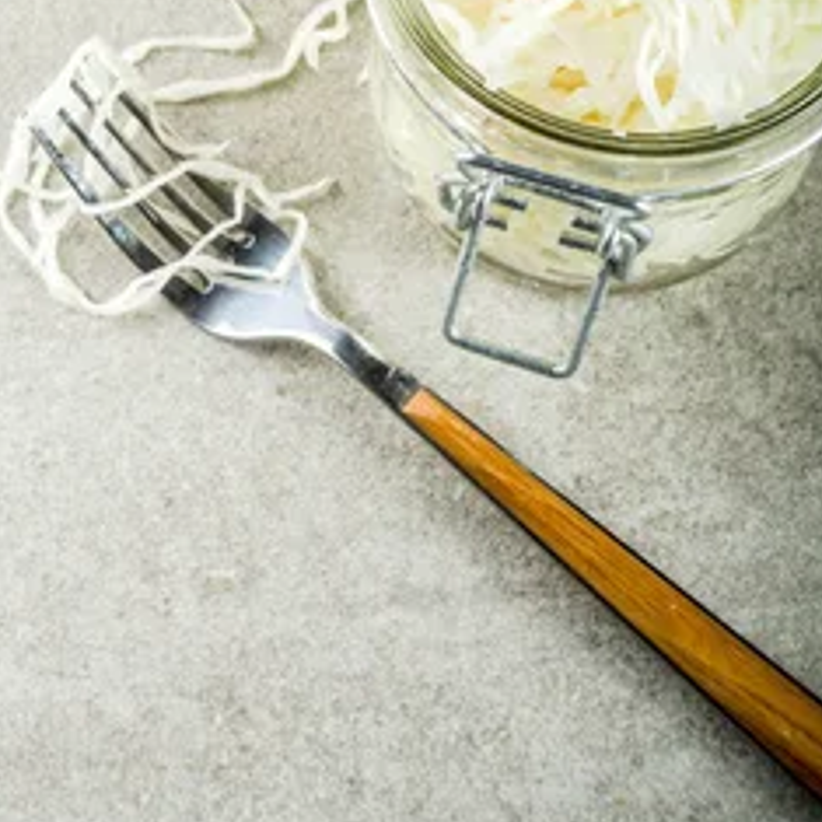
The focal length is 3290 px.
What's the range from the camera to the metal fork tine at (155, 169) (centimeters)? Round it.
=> 67
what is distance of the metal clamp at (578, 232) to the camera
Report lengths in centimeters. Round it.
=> 63
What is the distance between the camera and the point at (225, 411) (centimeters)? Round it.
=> 66
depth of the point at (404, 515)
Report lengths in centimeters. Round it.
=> 65
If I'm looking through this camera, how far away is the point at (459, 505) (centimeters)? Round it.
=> 65
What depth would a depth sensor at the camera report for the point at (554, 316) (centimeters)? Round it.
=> 67
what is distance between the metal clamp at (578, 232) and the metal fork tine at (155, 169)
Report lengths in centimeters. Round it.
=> 9
